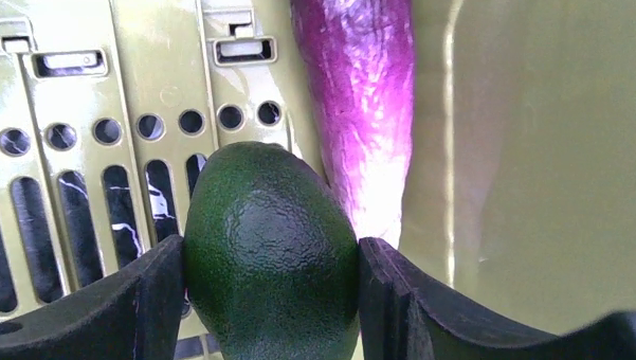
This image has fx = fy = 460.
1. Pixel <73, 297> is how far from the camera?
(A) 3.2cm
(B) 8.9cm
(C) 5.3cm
B
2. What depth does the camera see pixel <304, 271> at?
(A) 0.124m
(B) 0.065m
A
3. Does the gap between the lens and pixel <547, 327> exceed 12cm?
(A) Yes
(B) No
A
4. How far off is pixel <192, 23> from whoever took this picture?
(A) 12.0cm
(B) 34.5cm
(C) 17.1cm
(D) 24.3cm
C
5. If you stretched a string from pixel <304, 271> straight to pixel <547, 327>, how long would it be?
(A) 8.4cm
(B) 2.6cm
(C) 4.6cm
A
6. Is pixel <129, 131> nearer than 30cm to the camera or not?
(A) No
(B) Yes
B
